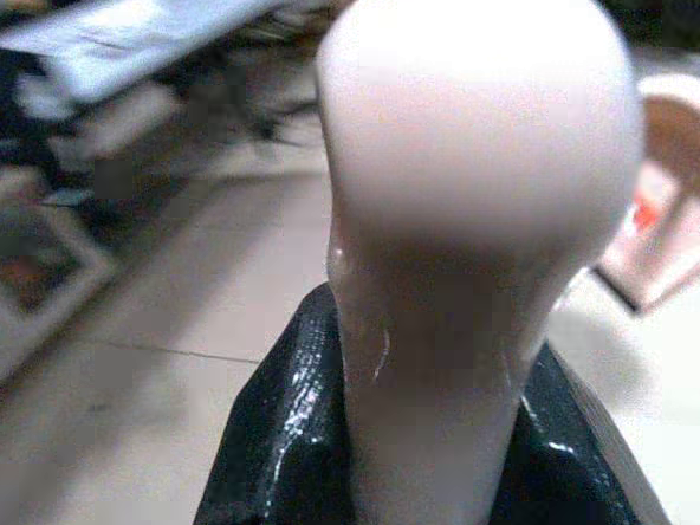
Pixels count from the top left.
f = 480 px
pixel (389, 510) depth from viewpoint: 6.2 cm
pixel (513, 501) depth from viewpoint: 6.1 cm
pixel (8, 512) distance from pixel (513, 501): 113.1 cm
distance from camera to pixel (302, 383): 6.1 cm
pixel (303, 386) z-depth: 6.1 cm
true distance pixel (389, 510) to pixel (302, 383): 2.0 cm
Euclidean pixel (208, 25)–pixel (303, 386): 88.9 cm
